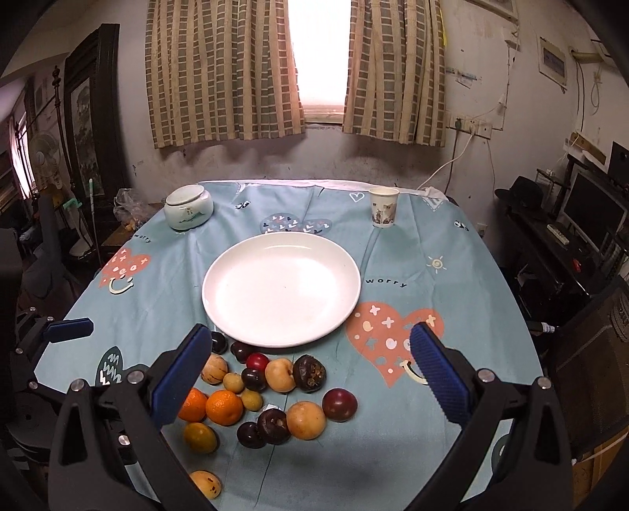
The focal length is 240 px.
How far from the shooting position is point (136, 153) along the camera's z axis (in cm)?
119.7

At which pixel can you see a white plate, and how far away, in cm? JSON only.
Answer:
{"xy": [220, 311], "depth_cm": 35.0}

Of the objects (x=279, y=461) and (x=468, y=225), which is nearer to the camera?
(x=279, y=461)

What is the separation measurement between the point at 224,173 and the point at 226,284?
1.050 m

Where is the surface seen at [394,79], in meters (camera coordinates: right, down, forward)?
(0.325, -0.696, 0.718)

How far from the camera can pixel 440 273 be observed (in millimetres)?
408

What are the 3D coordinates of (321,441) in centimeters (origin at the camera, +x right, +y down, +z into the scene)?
(1.2, 20.8, 21.4)

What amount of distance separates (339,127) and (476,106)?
0.723m

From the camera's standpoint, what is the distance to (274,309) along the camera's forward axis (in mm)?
364

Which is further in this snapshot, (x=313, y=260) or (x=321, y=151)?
(x=321, y=151)

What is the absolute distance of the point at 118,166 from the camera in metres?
1.135

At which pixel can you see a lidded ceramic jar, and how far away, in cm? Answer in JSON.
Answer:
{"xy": [189, 206], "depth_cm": 52.4}

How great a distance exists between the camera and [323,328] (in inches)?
12.85

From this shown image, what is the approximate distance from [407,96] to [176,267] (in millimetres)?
967

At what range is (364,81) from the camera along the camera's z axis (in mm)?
795

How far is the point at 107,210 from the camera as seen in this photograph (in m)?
1.201

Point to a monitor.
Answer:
(590, 216)

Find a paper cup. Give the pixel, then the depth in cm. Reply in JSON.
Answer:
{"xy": [383, 212], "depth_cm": 52.1}

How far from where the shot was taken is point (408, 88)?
2.347 feet

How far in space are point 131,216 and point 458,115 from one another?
69.68 inches

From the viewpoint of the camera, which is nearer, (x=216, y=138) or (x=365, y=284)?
(x=365, y=284)
